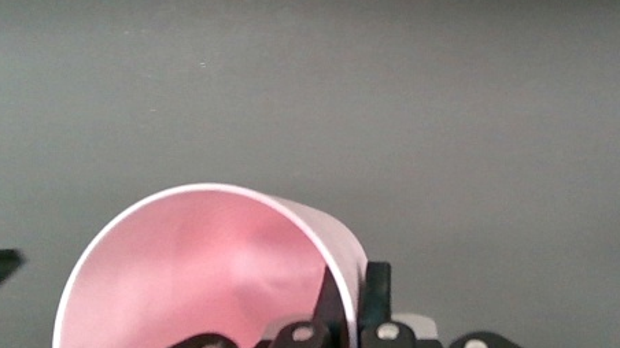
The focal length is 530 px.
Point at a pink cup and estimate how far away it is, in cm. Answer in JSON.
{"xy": [206, 256], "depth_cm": 18.0}
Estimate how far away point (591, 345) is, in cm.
52.4
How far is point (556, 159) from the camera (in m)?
0.519
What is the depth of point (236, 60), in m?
0.582
